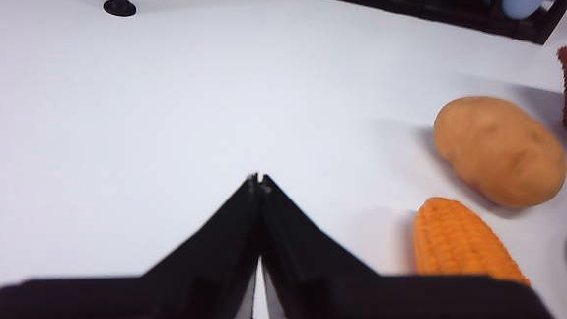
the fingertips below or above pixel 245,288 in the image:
above
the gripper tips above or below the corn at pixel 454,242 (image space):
above
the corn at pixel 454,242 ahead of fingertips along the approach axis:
7 centimetres
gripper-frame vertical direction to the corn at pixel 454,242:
down
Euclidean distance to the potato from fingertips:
22 centimetres
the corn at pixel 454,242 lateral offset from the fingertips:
10 centimetres to the right
